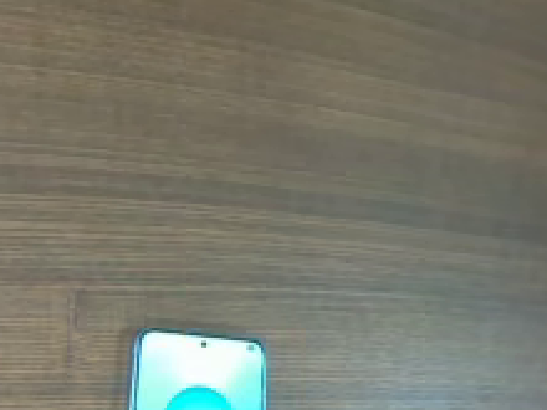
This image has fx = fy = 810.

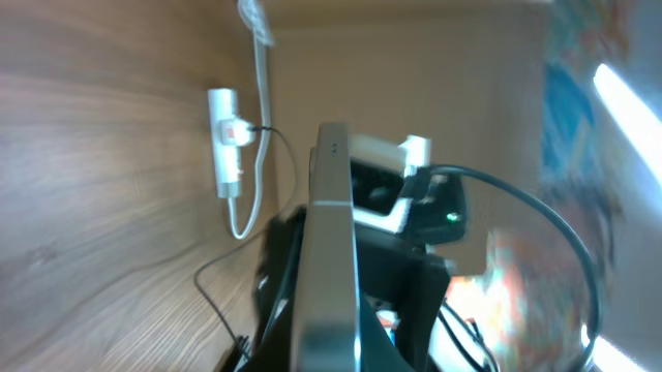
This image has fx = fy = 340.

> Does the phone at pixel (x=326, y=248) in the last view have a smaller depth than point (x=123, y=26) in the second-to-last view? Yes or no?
Yes.
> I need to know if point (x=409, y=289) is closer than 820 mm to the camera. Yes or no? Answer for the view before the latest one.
Yes.
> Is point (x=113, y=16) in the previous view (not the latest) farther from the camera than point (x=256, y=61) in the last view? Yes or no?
No.
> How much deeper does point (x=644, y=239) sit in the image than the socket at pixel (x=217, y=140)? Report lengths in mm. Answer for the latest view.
~1890 mm.
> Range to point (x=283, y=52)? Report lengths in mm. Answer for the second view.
~971 mm.
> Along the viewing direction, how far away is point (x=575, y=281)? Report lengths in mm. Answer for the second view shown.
~2618 mm.
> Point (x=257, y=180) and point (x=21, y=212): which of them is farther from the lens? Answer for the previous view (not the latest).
Point (x=257, y=180).
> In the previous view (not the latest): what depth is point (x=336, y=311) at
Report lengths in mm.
~449 mm.
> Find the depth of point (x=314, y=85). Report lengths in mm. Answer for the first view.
~477 mm.
